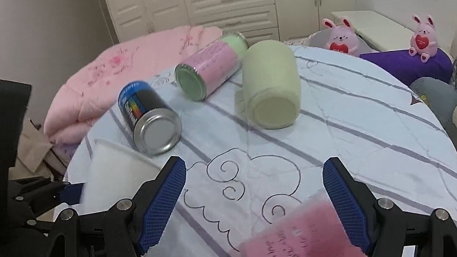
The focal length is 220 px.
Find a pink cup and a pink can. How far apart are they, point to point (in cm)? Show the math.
Pink cup: pixel (303, 252), depth ≈ 9.6 cm
Pink can: pixel (208, 67), depth ≈ 31.6 cm
Gap in the image plane ≈ 16.1 cm
Depth gap = 31.6 - 9.6 = 22.0 cm
Straight-line distance = √(gap in the image plane² + depth gap²) = √(16.1² + 22.0²) = 27.3 cm
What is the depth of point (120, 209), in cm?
6.8
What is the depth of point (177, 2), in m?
1.748
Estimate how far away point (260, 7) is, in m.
1.824
